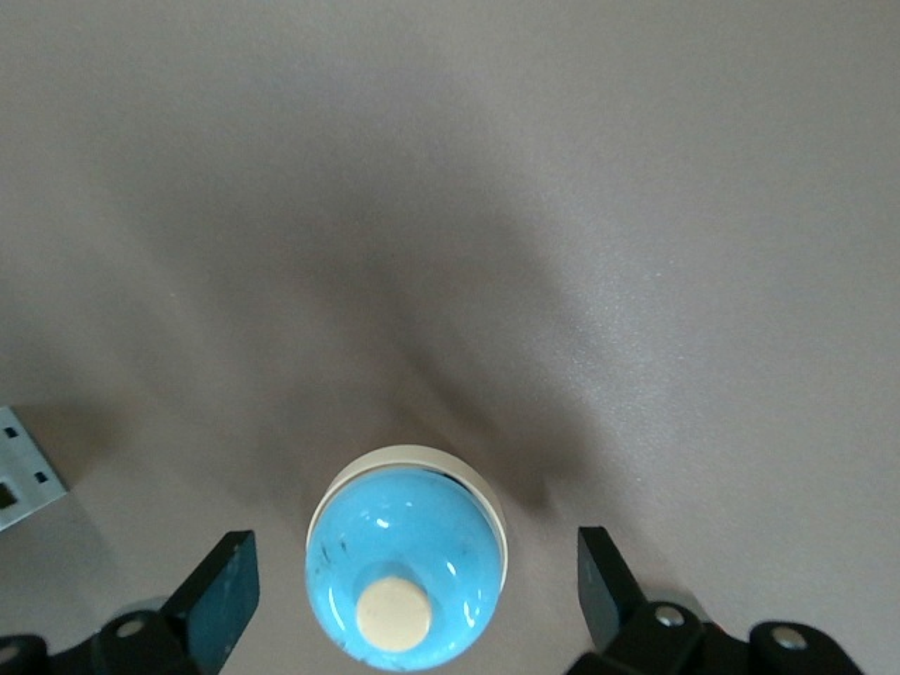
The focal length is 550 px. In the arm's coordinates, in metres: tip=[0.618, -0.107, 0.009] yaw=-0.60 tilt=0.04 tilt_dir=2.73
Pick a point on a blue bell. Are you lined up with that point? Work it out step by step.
Blue bell: pixel (404, 556)
Going straight down, the gripper lands at: (417, 537)
Offset right in the picture ≈ -0.001 m
Offset up in the picture ≈ 0.005 m, after correcting for the viewing angle (in raw pixels, the point is below the landing spot)
Picture right, in the arm's axes = (cos(yaw), sin(yaw)) = (cos(-0.60), sin(-0.60)) = (0.825, -0.565)
Picture up, in the arm's axes = (-sin(yaw), cos(yaw)) = (0.565, 0.825)
Move = offset right × picture right + offset up × picture up = -0.001 × (0.825, -0.565) + 0.005 × (0.565, 0.825) = (0.002, 0.005) m
Goal = tip + move = (0.618, -0.107) + (0.002, 0.005) = (0.620, -0.102) m
Distance to move = √(0.002² + 0.005²) = 0.005 m
Lined up (within 0.02 m)? 0.005 < 0.02, so yes
